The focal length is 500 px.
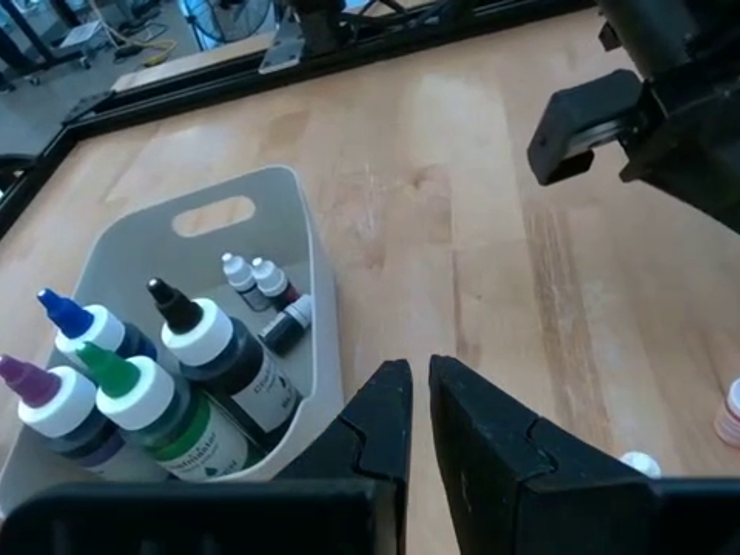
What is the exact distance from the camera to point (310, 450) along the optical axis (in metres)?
0.07

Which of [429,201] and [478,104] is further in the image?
[478,104]

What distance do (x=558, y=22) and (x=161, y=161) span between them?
44.2cm

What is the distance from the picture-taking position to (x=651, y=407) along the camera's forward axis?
0.766 ft

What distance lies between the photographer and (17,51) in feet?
12.43

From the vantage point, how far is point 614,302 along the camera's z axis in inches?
10.82

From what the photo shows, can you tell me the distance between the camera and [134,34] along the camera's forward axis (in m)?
4.00

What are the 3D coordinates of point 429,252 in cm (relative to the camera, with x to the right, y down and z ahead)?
(4.0, -1.7, 34.1)

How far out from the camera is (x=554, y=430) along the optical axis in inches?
2.78

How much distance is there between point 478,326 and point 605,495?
0.832 feet

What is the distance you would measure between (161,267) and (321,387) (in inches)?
7.08

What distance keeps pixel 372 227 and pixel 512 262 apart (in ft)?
0.36

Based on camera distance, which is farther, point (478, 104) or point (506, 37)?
point (506, 37)

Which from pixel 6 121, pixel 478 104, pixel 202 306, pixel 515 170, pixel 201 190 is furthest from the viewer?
pixel 6 121

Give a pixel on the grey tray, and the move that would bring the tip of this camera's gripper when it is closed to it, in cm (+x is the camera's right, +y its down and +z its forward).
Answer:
(258,202), offset (-8.2, -6.9, 21.5)

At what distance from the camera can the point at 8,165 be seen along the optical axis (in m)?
0.61

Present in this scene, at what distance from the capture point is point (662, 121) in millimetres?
190

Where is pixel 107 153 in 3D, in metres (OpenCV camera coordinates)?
(-0.325, -0.154, 0.615)
